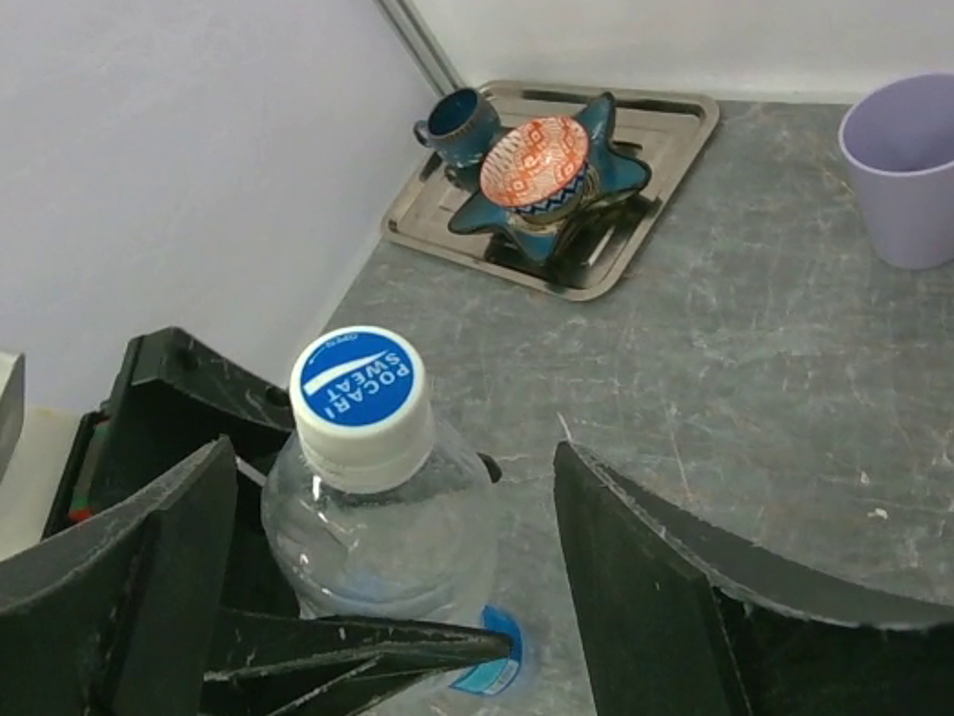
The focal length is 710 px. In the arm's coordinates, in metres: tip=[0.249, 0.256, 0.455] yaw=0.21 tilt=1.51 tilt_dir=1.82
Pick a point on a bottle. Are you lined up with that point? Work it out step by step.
Bottle: at (377, 494)
Spot straight below the gripper: (395, 457)
Offset right in the image ≈ -0.018 m
Offset up in the image ≈ 0.004 m
Image right, in the arm's axes = (cos(yaw), sin(yaw)) = (cos(0.21), sin(0.21)) = (0.978, 0.208)
Image up, in the arm's axes = (-sin(yaw), cos(yaw)) = (-0.208, 0.978)
Move = offset right · image right + offset up · image up = -0.018 · (0.978, 0.208) + 0.004 · (-0.208, 0.978) = (-0.018, 0.000) m
New position = tip + move = (0.249, 0.256) + (-0.018, 0.000) = (0.231, 0.256) m
Length of the move = √((-0.018)² + 0.000²) = 0.018 m
Lined up (within 0.02 m)? 0.018 < 0.02, so yes
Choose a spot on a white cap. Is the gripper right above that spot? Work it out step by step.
White cap: at (361, 401)
Spot straight below the gripper: (395, 457)
Offset right in the image ≈ -0.003 m
Offset up in the image ≈ 0.010 m
Image right, in the arm's axes = (cos(yaw), sin(yaw)) = (cos(0.21), sin(0.21)) = (0.978, 0.208)
Image up, in the arm's axes = (-sin(yaw), cos(yaw)) = (-0.208, 0.978)
Move = offset right · image right + offset up · image up = -0.003 · (0.978, 0.208) + 0.010 · (-0.208, 0.978) = (-0.005, 0.009) m
New position = tip + move = (0.249, 0.256) + (-0.005, 0.009) = (0.244, 0.265) m
Length of the move = √((-0.005)² + 0.009²) = 0.010 m
Lined up (within 0.02 m)? 0.010 < 0.02, so yes
